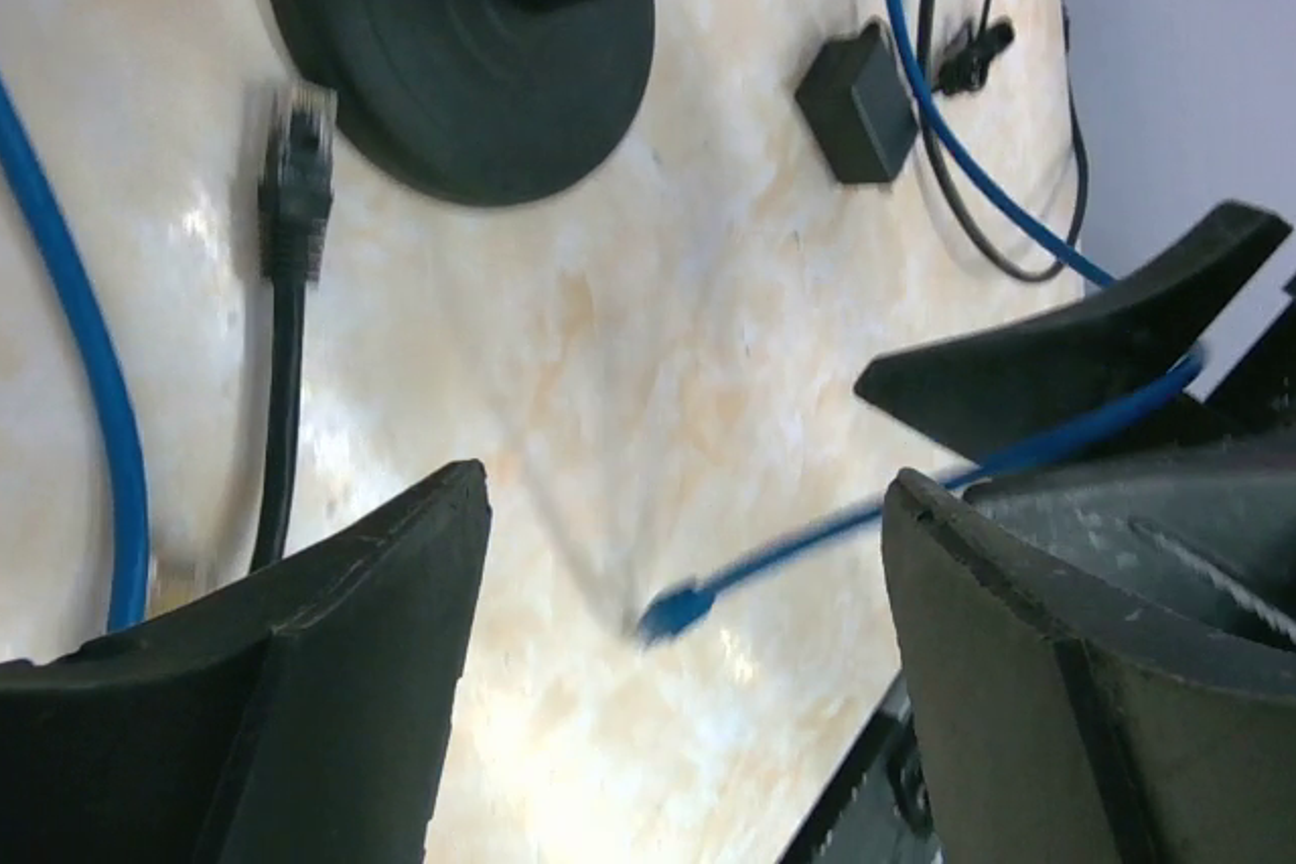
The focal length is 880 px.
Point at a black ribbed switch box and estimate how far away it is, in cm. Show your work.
Position in the image: (850, 94)
Edges: (831, 41), (885, 183)
Apparent span = √((885 − 831)² + (183 − 41)²) = 152 px
Physical span ≈ 5.9 cm
Distance = focal length × physical span / apparent span = 880 × 5.9 / 152 = 34.2 cm
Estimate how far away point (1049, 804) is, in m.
0.08
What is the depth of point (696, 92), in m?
0.29
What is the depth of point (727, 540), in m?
0.33
